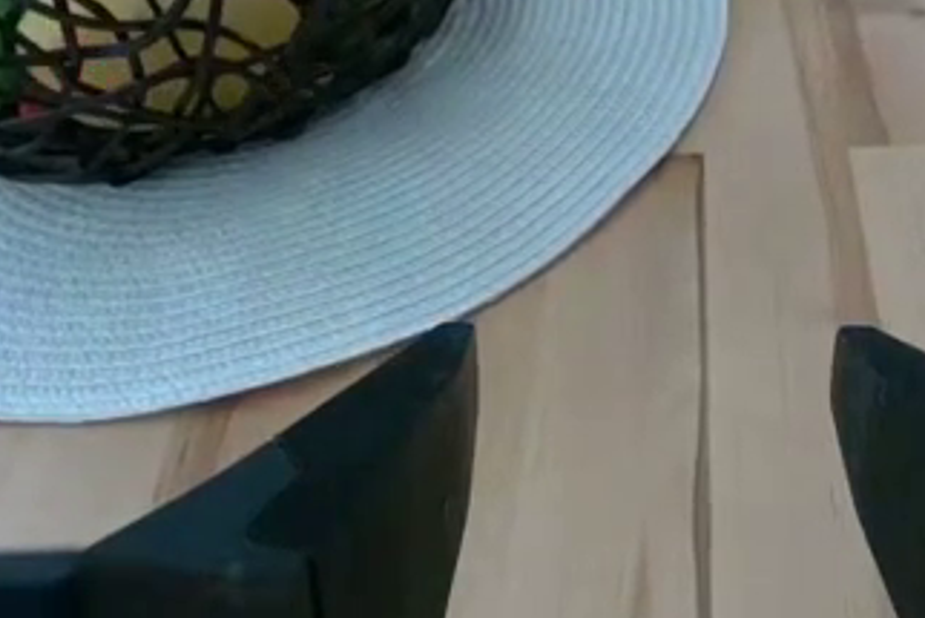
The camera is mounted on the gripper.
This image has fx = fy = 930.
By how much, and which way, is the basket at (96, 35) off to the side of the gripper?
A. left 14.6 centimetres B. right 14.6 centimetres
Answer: A
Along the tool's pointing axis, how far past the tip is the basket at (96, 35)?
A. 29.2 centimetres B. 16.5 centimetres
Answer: B
